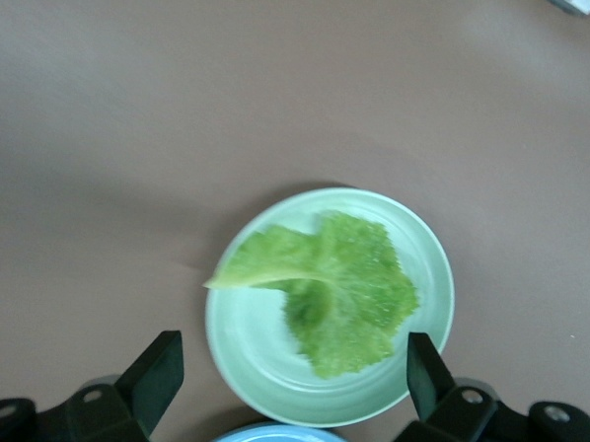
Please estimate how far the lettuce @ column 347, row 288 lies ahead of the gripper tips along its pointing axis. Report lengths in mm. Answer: 140 mm
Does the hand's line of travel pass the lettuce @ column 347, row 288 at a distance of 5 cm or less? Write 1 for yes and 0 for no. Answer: 1
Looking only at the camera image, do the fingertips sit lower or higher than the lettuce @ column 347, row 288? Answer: lower
